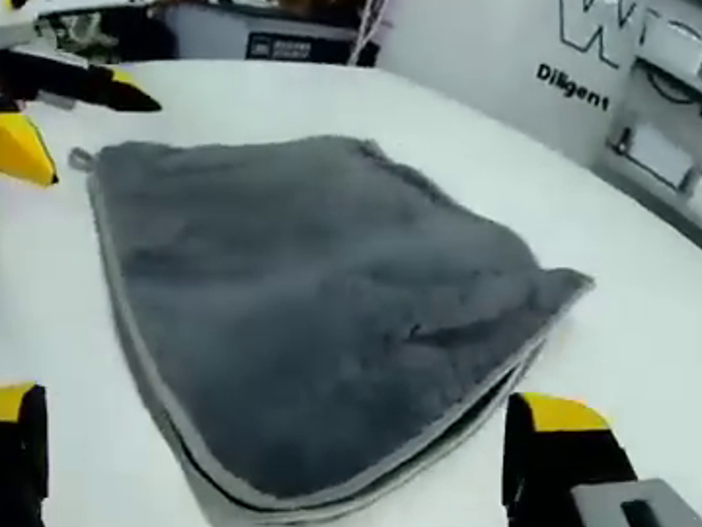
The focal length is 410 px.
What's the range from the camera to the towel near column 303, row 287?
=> 25.9 centimetres
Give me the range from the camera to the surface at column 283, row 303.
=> 24.4 centimetres
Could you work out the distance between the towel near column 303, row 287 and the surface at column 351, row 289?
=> 3.1 centimetres
